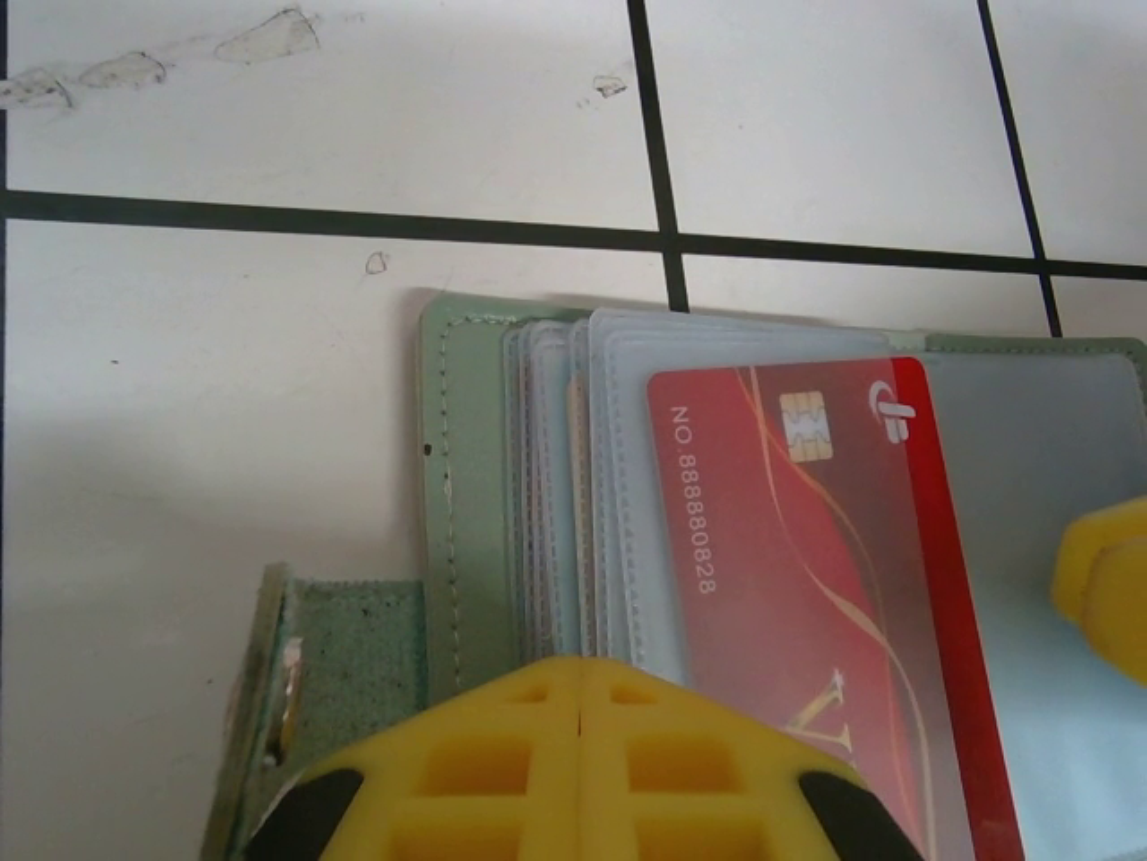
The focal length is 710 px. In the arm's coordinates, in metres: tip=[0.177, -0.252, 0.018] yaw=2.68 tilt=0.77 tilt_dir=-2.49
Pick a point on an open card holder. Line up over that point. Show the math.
Open card holder: at (443, 540)
Where the gripper would land: (549, 682)
Gap right in the image ≈ -0.018 m
Gap up in the image ≈ 0.020 m
Image right, in the arm's axes = (cos(yaw), sin(yaw)) = (cos(2.68), sin(2.68)) = (-0.895, 0.445)
Image up, in the arm's axes = (-sin(yaw), cos(yaw)) = (-0.445, -0.895)
Move = gap right · image right + gap up · image up = -0.018 · (-0.895, 0.445) + 0.020 · (-0.445, -0.895) = (0.007, -0.026) m
Goal = tip + move = (0.177, -0.252) + (0.007, -0.026) = (0.184, -0.278) m
Distance to move = √(0.007² + (-0.026)²) = 0.027 m
Lined up to begin with (within 0.02 m)? 0.027 ≥ 0.02, so no
